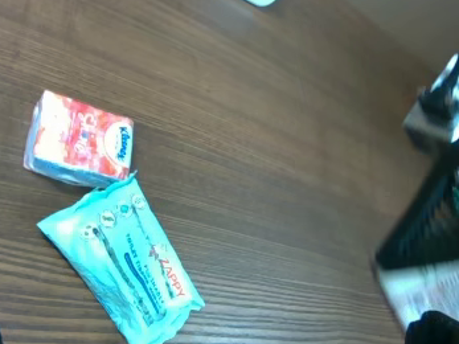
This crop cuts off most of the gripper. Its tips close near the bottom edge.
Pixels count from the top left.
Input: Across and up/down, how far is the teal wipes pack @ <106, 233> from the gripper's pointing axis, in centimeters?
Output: Aligning the claw with the teal wipes pack @ <106, 233> in the gripper's frame takes 7.1 cm left and 8.8 cm down.
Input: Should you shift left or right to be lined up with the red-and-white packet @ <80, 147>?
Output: Confirmed: left.
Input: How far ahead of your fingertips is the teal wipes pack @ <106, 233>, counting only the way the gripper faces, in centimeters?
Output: 17.6 cm ahead.
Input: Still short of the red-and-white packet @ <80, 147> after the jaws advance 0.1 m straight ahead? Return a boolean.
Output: true
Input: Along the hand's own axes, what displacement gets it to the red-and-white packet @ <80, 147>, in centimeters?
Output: Shift 9.2 cm left, 3.9 cm down and 21.2 cm forward.
